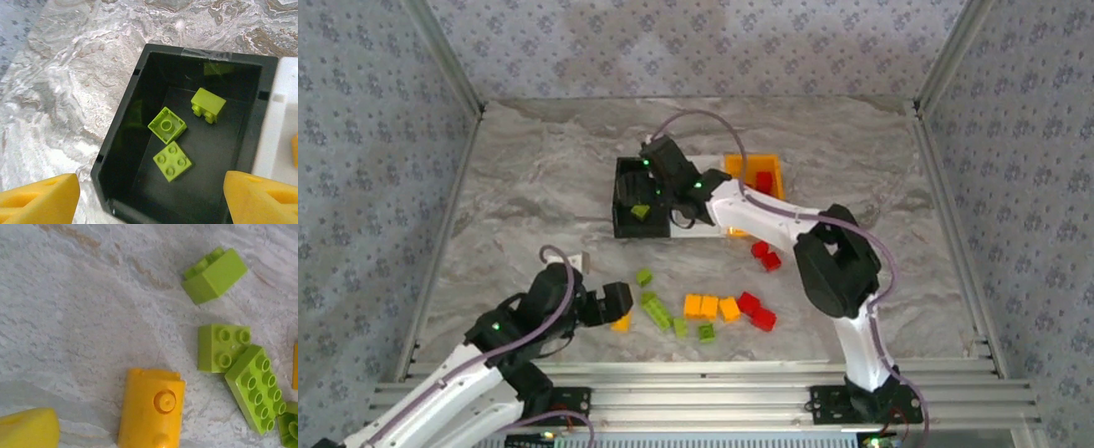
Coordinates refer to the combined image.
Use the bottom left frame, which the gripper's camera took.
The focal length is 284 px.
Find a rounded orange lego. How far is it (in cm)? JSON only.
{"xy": [151, 414], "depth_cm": 15.2}
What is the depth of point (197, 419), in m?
0.19
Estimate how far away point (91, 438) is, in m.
0.16
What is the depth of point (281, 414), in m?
0.21
